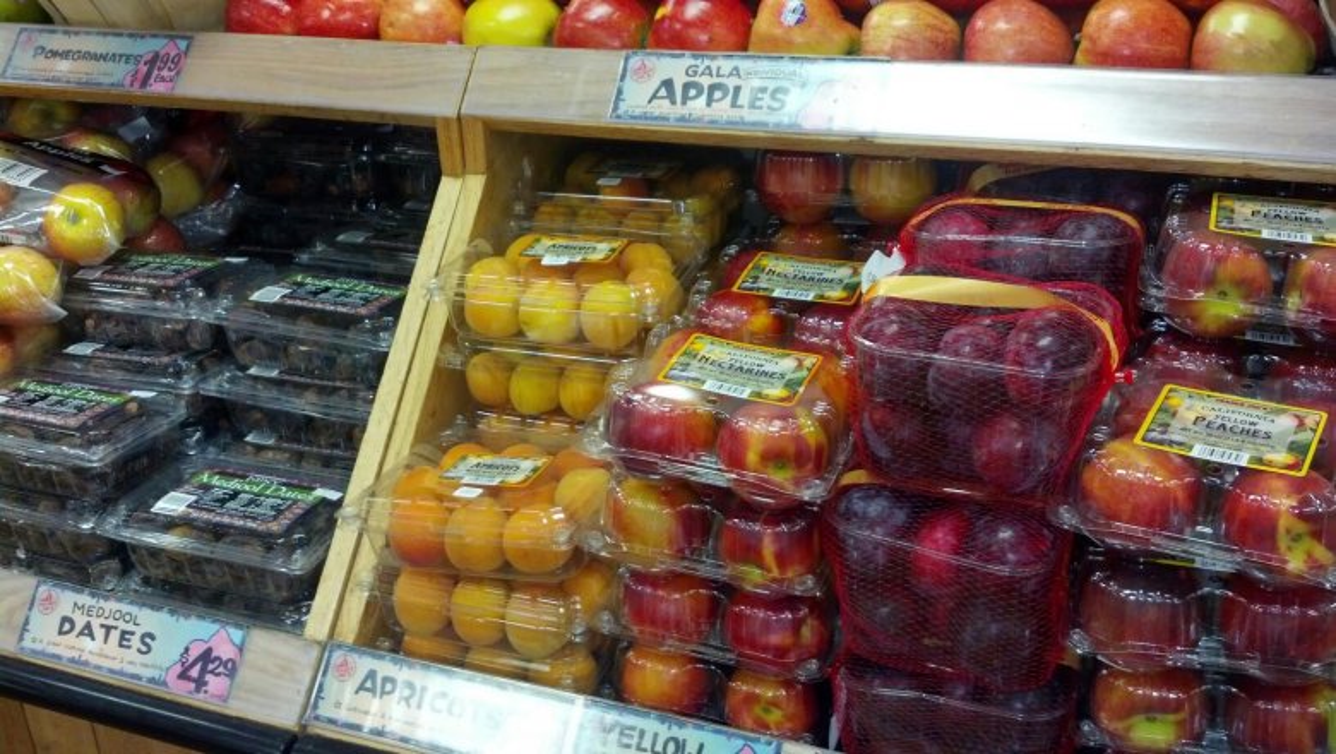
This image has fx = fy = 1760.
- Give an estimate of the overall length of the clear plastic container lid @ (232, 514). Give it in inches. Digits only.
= 6.3
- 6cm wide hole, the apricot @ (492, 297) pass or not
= yes
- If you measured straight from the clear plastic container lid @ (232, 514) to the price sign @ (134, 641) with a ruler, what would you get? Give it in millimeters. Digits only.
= 109
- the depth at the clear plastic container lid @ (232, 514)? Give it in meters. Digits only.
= 1.220
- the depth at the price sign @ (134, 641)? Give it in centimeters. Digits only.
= 117.0
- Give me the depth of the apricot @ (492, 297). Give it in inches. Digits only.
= 47.5
